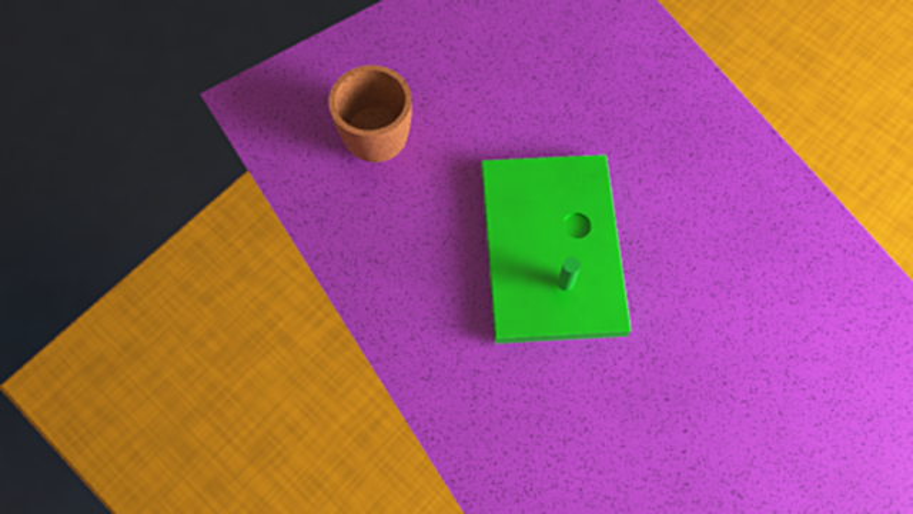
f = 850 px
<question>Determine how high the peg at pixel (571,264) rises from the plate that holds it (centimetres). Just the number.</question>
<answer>2.8</answer>
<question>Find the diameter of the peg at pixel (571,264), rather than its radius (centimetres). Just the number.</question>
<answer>0.9</answer>
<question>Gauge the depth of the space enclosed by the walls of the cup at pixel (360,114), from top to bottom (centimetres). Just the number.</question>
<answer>3.4</answer>
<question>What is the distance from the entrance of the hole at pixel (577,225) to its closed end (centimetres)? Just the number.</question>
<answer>0.3</answer>
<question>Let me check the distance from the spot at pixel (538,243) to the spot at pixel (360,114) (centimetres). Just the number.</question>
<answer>13.9</answer>
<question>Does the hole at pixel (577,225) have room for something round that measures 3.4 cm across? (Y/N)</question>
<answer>N</answer>
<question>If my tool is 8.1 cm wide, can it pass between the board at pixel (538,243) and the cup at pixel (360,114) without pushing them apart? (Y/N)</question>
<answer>N</answer>
